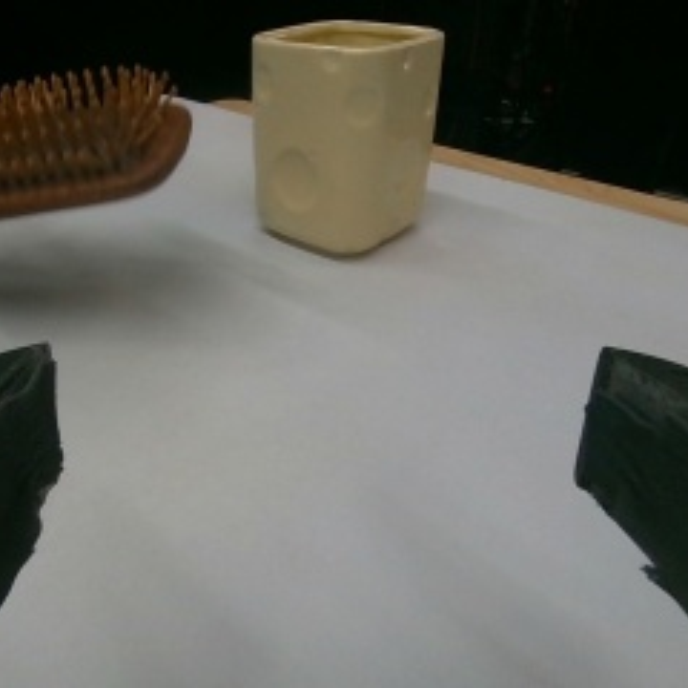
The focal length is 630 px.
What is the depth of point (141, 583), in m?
0.184
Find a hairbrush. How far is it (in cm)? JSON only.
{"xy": [35, 141], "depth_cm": 26.2}
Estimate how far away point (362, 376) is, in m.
0.262
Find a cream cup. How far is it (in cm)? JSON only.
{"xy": [345, 130], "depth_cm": 30.4}
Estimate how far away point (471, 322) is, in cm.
29.4
